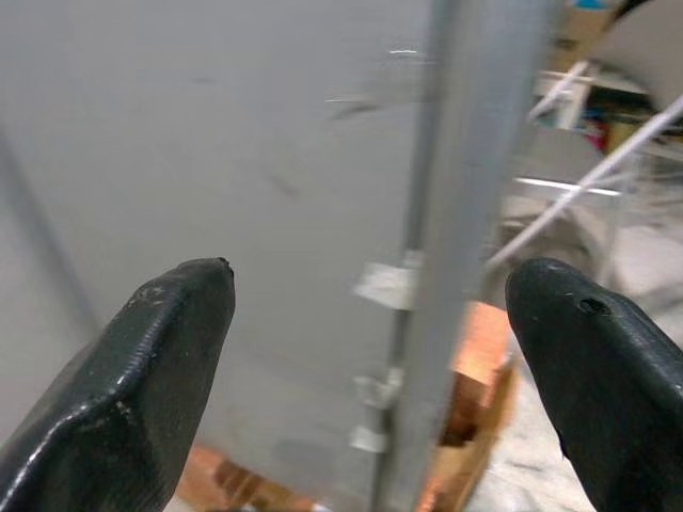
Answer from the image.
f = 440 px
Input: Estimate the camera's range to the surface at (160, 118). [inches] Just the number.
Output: 11.4
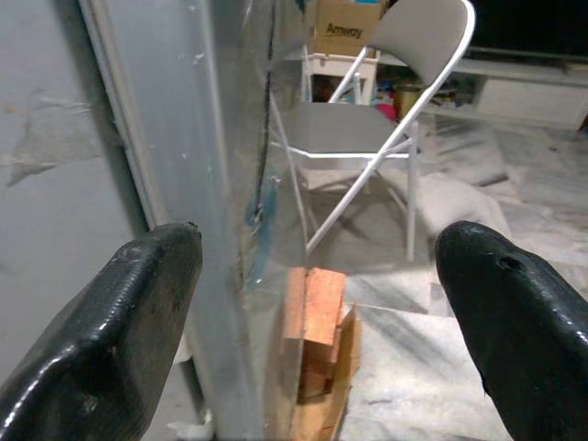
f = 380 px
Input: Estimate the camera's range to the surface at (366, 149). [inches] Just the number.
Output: 37.3
